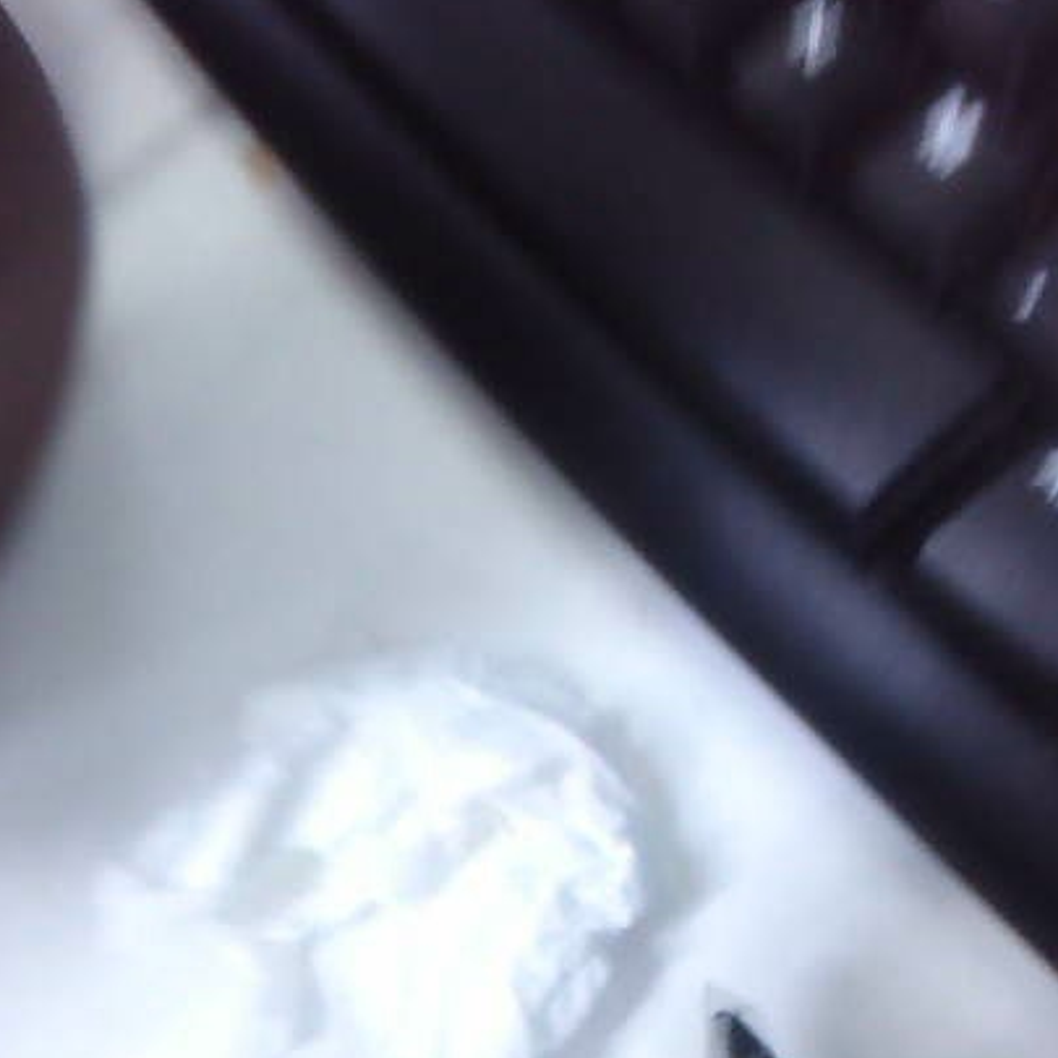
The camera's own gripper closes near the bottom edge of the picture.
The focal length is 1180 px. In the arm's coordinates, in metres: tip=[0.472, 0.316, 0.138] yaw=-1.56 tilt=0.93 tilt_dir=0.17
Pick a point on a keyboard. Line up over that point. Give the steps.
Keyboard: pixel (860, 254)
Where the gripper would land: (446, 1028)
Error right in the picture ~ 0.048 m
Error up in the picture ~ 0.074 m
Picture right, in the arm's axes = (cos(yaw), sin(yaw)) = (cos(-1.56), sin(-1.56)) = (0.011, -1.000)
Picture up, in the arm's axes = (-sin(yaw), cos(yaw)) = (1.000, 0.011)
Move = error right * picture right + error up * picture up = 0.048 * (0.011, -1.000) + 0.074 * (1.000, 0.011) = (0.075, -0.047) m
Target = tip + move = (0.472, 0.316) + (0.075, -0.047) = (0.547, 0.269) m
Distance to move = sqrt(0.075**2 + (-0.047)**2) = 0.089 m
Already lined up (within 0.02 m)? 0.089 >= 0.02, so no
